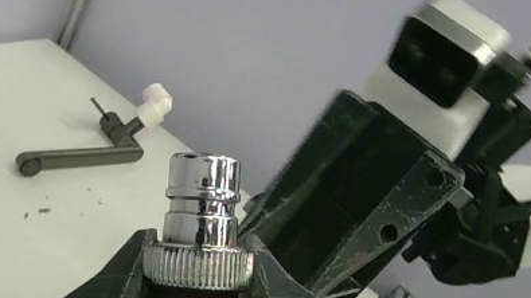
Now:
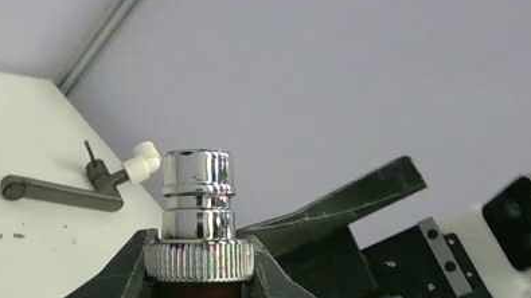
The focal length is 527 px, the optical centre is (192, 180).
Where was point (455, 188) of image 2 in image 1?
hidden
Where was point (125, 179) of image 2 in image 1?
[140, 126]
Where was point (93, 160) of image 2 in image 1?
[104, 114]
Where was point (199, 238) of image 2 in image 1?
moved
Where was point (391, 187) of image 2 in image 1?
moved
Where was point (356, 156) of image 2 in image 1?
[373, 53]
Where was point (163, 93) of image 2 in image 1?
[162, 27]
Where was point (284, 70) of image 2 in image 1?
out of view
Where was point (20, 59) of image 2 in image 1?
[11, 25]
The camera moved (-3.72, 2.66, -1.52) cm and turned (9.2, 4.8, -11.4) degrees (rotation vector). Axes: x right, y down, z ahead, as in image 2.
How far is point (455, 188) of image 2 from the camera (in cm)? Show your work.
Match in image 1: hidden, so can't triangulate
Estimated depth ≈ 73.7 cm
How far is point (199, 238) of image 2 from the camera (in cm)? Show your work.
Match in image 1: it moved, so can't triangulate
Estimated depth ≈ 10.8 cm
